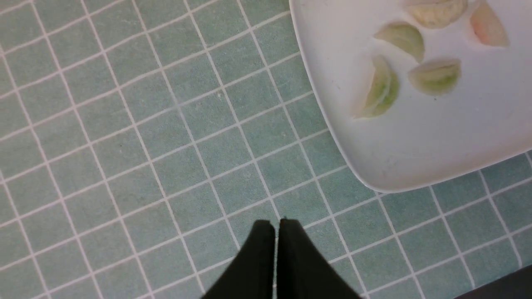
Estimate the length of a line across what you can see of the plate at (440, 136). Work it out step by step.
Physical size ≈ 16.3 cm
Edges: (410, 17), (410, 189)
Apparent size = 189 - 17 = 172 px
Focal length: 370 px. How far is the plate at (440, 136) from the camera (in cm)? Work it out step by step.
Depth = focal length × physical size / apparent size = 370 × 16.3 / 172 = 35.1 cm
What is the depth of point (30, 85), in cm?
37.4
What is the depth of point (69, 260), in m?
0.367
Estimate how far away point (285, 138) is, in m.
0.363
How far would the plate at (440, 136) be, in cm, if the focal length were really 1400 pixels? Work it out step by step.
Depth = focal length × physical size / apparent size = 1400 × 16.3 / 172 = 132.7 cm
